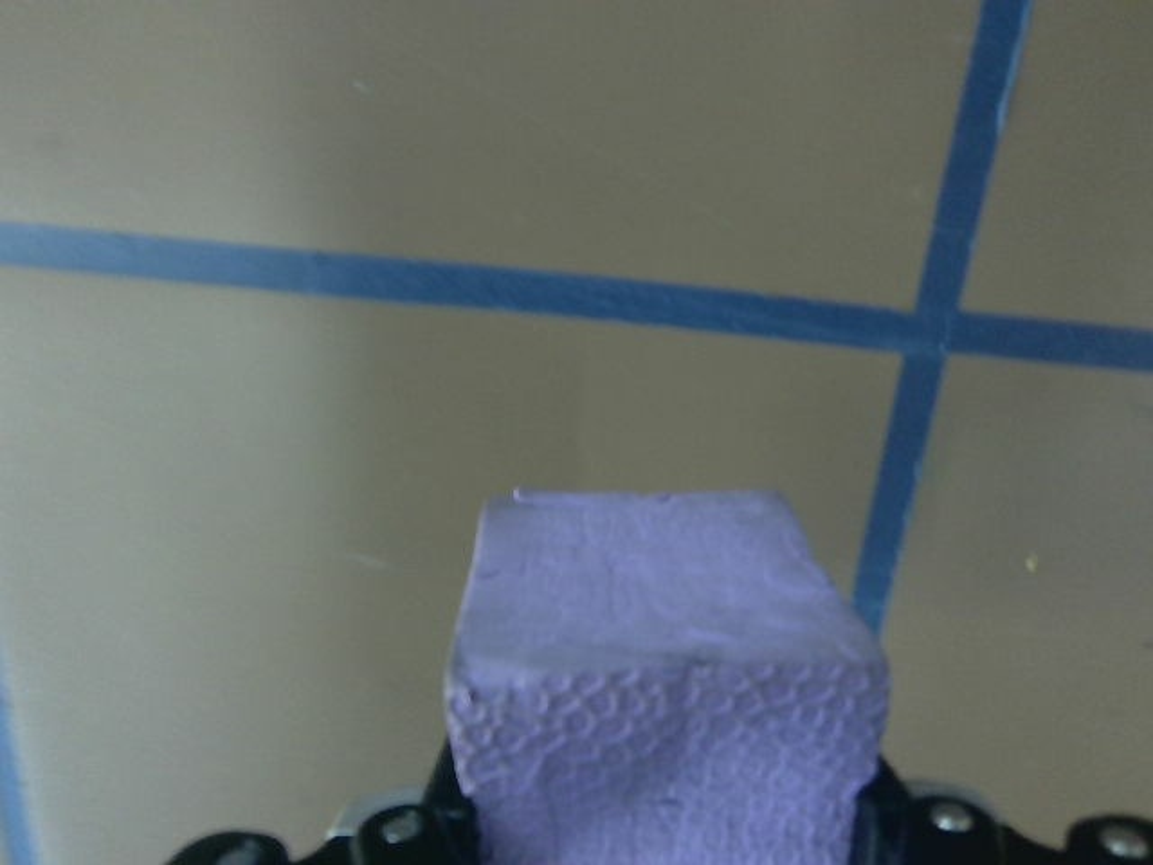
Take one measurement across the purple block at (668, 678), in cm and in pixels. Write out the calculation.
Real span ≈ 5.7 cm
Opposite edges: (447, 678), (887, 678)
Span in pixels = 887 - 447 = 440 px
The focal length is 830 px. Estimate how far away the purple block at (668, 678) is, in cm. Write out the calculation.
Distance from the camera = focal length × real span / span in pixels = 830 × 5.7 / 440 = 10.8 cm
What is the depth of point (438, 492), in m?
0.210
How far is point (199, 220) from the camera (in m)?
0.188
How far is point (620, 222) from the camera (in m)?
0.185
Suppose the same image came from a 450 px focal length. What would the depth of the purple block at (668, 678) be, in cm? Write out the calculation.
Distance from the camera = focal length × real span / span in pixels = 450 × 5.7 / 440 = 5.8 cm
